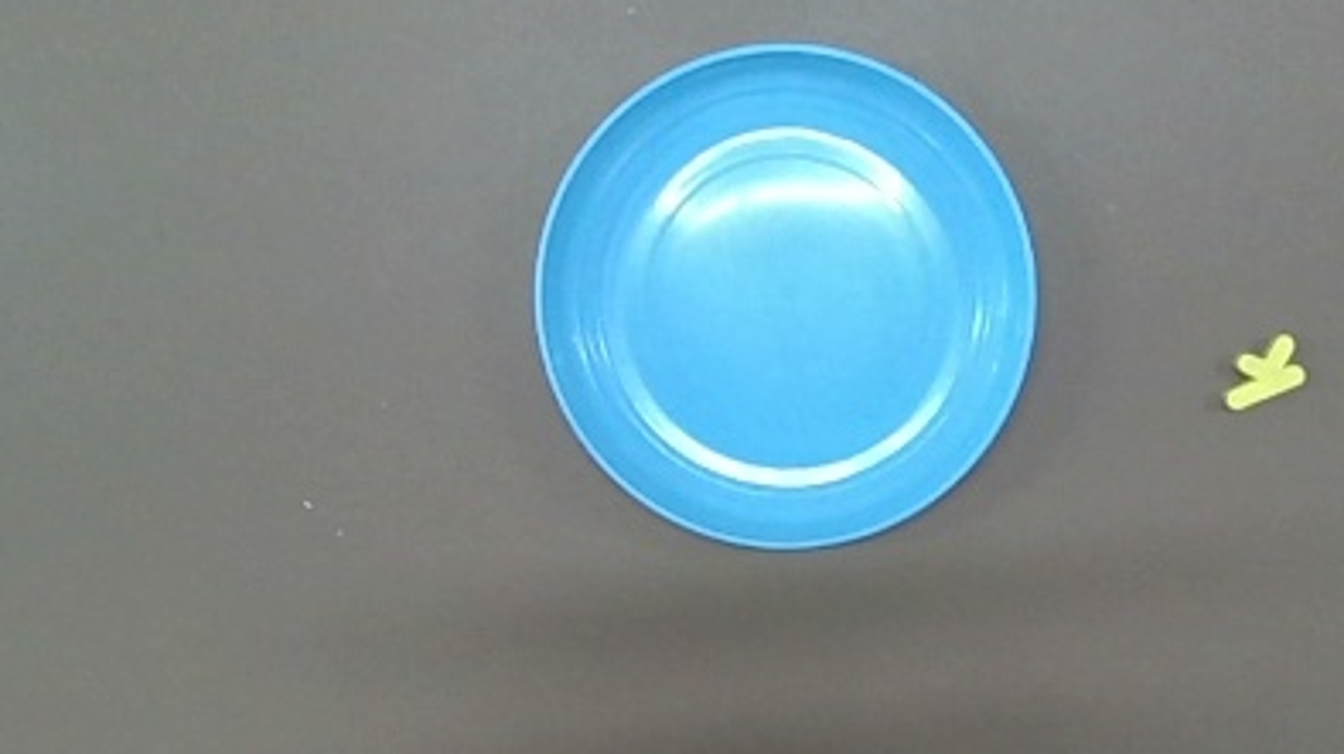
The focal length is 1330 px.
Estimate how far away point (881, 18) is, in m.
0.528
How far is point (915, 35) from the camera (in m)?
0.529
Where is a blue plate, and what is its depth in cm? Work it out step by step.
Location: (786, 250)
Edge pixels: (786, 46), (786, 547)
Apparent size = 547 - 46 = 501 px
Actual size ≈ 19.7 cm
Depth = focal length * actual size / apparent size = 1330 * 19.7 / 501 = 52.3 cm
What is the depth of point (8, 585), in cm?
56.4
